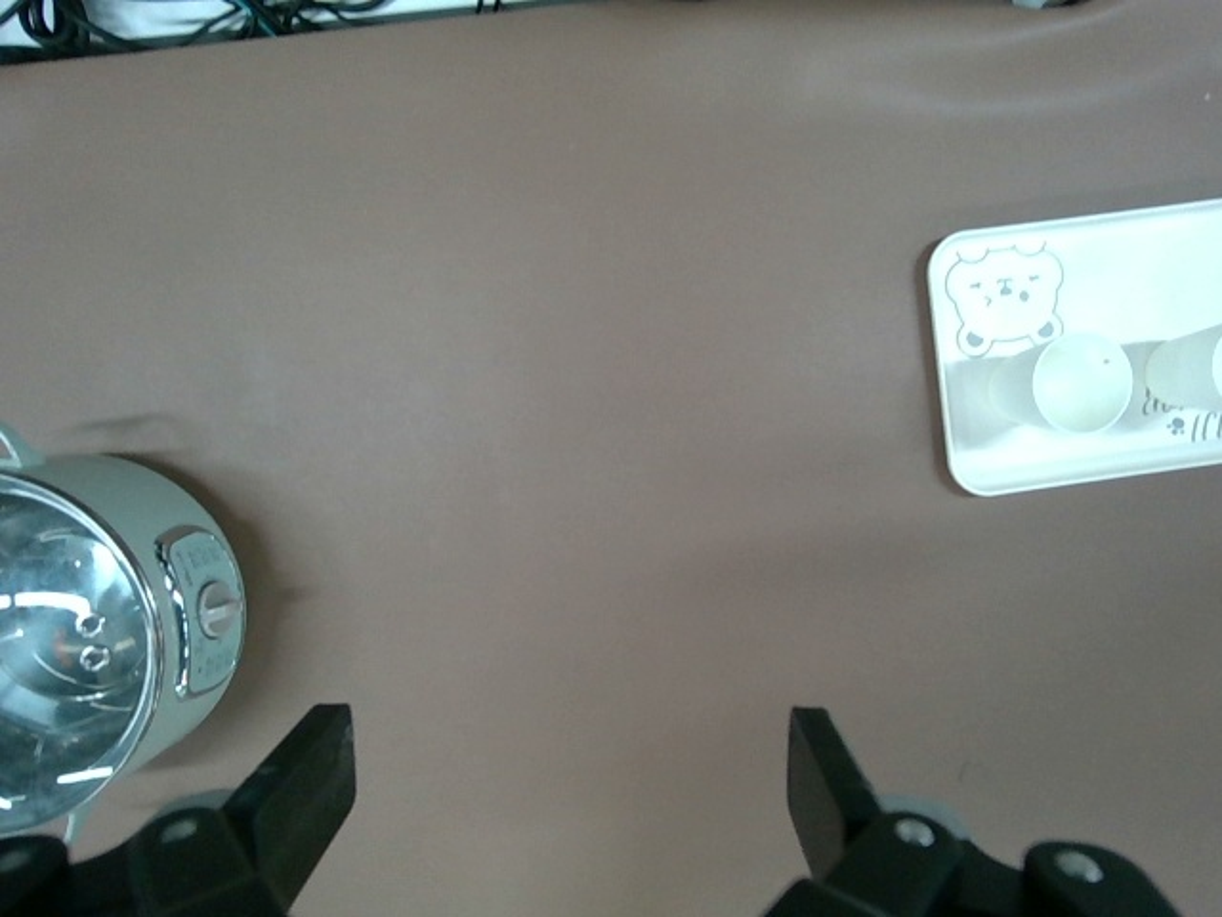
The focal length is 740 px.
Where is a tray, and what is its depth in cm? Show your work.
Position in the image: (984, 449)
Edge pixels: (1069, 219), (1102, 480)
Span in the image = √((1102 − 1069)² + (480 − 219)²) = 263 px
Physical span ≈ 22.4 cm
Depth = focal length × physical span / span in the image = 740 × 22.4 / 263 = 63.0 cm
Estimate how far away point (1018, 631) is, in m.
0.638
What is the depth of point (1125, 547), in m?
0.639
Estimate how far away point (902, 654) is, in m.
0.635
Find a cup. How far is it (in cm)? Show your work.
Position in the image: (1087, 383)
Edge pixels: (1061, 337), (1061, 430)
Span in the image = 430 − 337 = 93 px
Physical span ≈ 7.0 cm
Depth = focal length × physical span / span in the image = 740 × 7.0 / 93 = 55.7 cm
